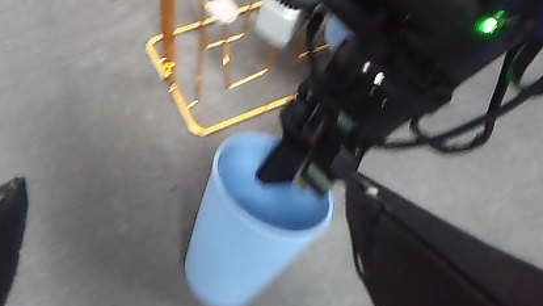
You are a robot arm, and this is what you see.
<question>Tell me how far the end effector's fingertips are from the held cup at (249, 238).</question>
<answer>about 0.249m</answer>
